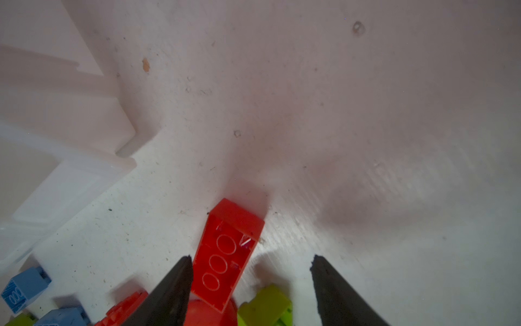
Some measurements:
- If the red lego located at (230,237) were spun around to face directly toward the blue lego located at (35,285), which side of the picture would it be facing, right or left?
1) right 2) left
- 2
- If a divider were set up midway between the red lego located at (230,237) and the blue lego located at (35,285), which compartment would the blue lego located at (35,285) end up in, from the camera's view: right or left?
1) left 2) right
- 1
